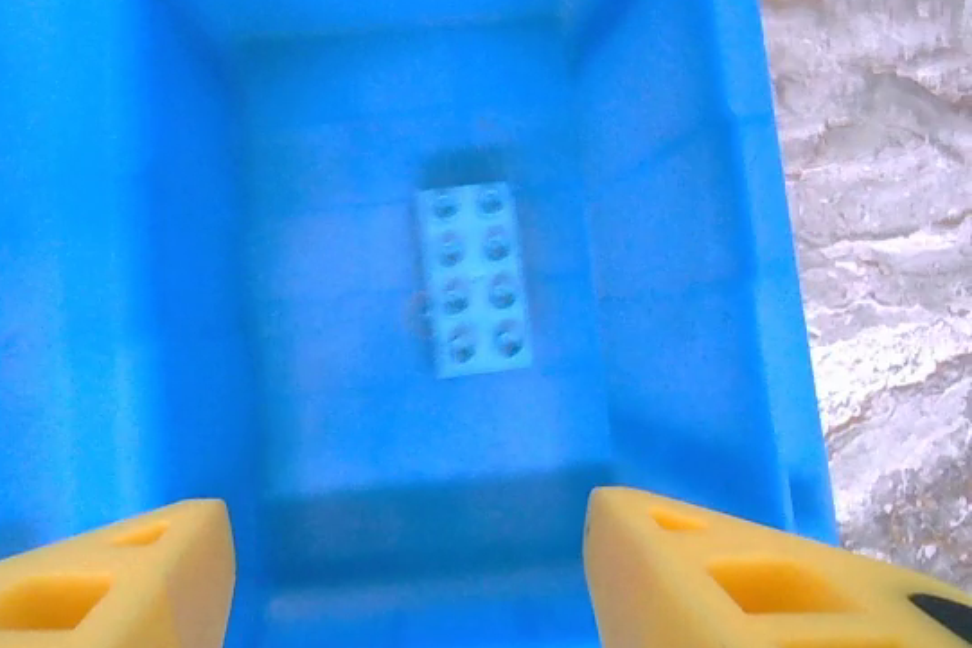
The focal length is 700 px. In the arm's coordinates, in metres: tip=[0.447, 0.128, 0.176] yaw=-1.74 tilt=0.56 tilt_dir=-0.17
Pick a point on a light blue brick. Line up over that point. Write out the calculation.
Light blue brick: pixel (473, 279)
Going straight down, the gripper lands at: (405, 411)
Error right in the image ≈ 0.024 m
Error up in the image ≈ 0.046 m
Image right, in the arm's axes = (cos(yaw), sin(yaw)) = (cos(-1.74), sin(-1.74)) = (-0.168, -0.986)
Image up, in the arm's axes = (-sin(yaw), cos(yaw)) = (0.986, -0.168)
Move = error right * image right + error up * image up = 0.024 * (-0.168, -0.986) + 0.046 * (0.986, -0.168) = (0.041, -0.031) m
Goal = tip + move = (0.447, 0.128) + (0.041, -0.031) = (0.488, 0.097) m
Distance to move = sqrt(0.041^2 + (-0.031)^2) = 0.051 m
Lined up before the move (within 0.02 m)? 0.051 >= 0.02, so no
